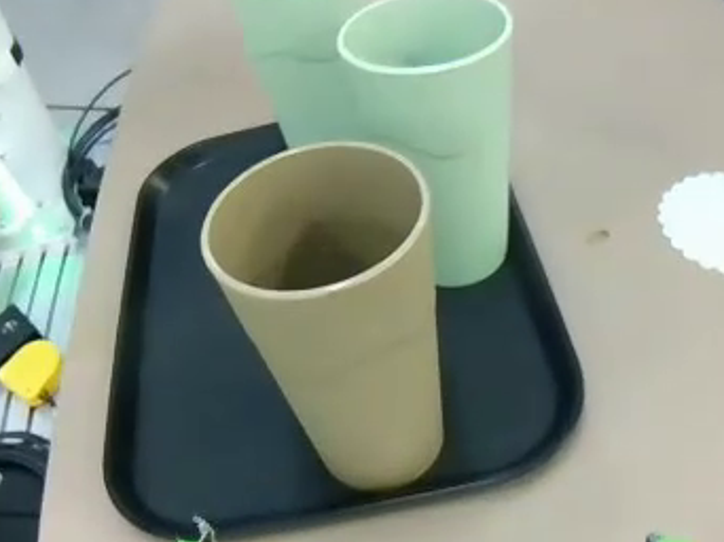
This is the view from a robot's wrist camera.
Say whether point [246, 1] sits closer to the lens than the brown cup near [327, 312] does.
no

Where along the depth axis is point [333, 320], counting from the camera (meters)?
around 0.263 m

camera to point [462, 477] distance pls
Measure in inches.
around 14.4 in

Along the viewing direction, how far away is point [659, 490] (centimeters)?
around 34.4 cm

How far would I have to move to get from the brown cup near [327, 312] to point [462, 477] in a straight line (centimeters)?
around 15.2 cm

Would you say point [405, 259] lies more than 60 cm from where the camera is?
no

